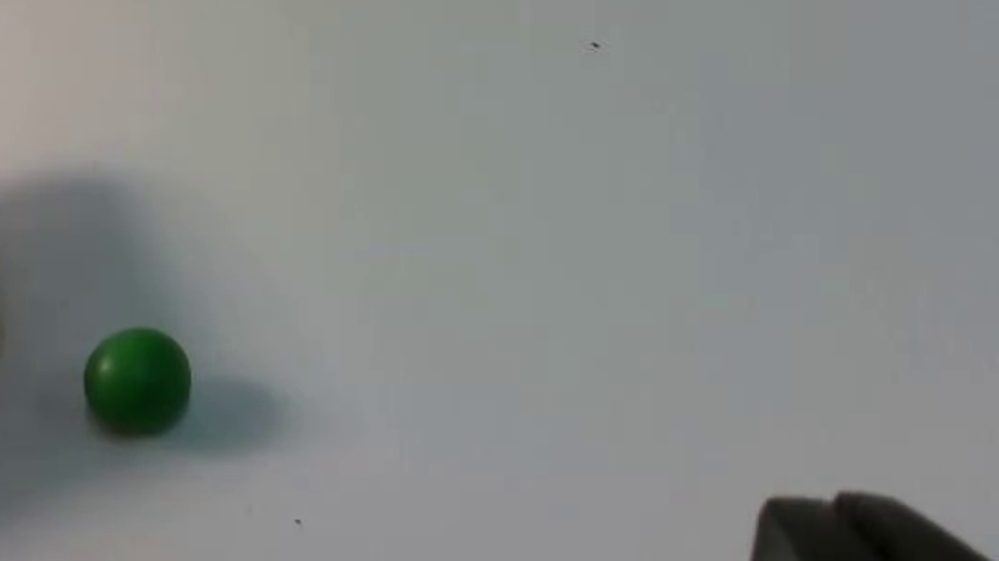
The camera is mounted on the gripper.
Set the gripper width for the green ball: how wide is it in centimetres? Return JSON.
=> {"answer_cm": 4.2}
